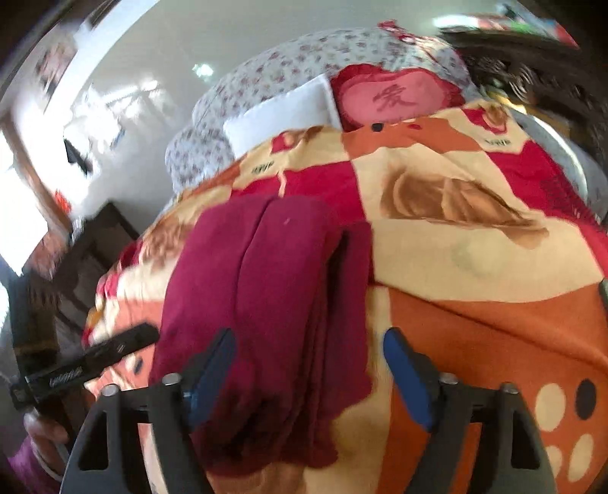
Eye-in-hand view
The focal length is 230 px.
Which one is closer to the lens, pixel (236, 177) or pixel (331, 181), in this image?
pixel (331, 181)

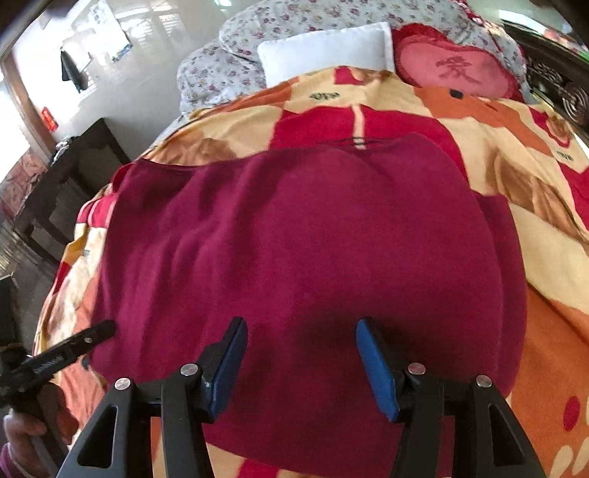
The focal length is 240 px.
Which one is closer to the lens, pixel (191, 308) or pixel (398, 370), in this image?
pixel (398, 370)

